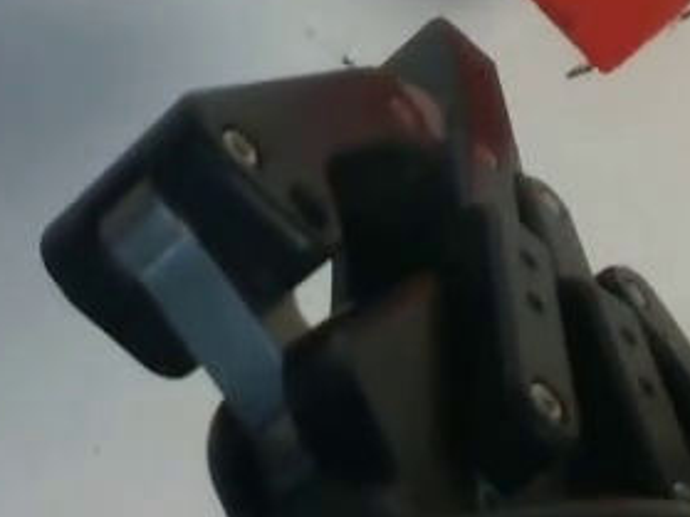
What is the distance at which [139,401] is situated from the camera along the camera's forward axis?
1.277ft

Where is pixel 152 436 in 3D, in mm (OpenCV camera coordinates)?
(-52, 48, 399)

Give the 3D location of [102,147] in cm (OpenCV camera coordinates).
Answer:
(-5.4, -2.5, 33.6)

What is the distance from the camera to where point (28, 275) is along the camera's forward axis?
351 millimetres

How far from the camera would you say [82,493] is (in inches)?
15.92

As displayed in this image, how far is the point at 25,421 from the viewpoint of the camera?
38.1 cm

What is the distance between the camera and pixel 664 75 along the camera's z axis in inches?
15.08

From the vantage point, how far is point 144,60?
0.325 metres

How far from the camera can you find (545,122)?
37.8cm

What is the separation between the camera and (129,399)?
1.272 ft

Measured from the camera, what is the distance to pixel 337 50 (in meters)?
0.341
